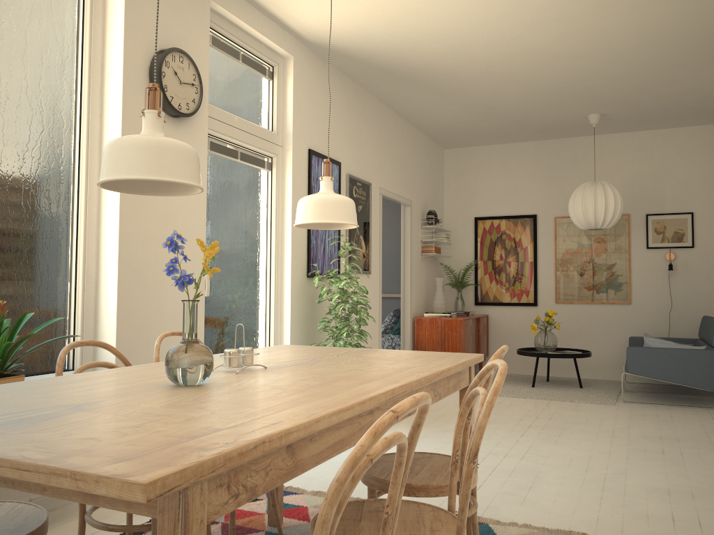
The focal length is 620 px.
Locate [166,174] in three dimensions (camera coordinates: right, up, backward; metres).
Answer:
(-0.40, 0.19, -1.31)

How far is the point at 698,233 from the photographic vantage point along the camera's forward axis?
273 inches

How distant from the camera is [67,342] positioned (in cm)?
296

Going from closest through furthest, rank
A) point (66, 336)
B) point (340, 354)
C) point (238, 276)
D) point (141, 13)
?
point (340, 354), point (66, 336), point (141, 13), point (238, 276)

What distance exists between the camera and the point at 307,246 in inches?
187

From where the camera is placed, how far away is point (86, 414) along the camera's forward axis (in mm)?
1165

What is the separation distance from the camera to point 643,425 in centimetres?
467

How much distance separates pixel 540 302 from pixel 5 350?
6.36m

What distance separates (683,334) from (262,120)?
533cm

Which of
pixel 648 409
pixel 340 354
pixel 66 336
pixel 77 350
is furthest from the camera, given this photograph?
pixel 648 409

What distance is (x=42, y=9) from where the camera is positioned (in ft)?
9.39

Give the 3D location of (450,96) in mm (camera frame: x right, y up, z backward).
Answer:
(902, 1615, -5991)

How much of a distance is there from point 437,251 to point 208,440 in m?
6.46

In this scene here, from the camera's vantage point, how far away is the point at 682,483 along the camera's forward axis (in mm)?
3256

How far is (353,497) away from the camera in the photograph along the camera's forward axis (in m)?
2.98

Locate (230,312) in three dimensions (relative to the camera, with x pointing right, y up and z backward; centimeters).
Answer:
(-83, -32, -405)

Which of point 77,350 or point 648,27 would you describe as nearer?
point 77,350

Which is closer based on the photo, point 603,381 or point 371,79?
point 371,79

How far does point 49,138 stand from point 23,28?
0.49m

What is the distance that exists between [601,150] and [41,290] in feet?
21.2

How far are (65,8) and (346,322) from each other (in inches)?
101

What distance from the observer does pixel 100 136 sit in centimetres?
311

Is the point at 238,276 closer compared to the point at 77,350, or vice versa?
the point at 77,350
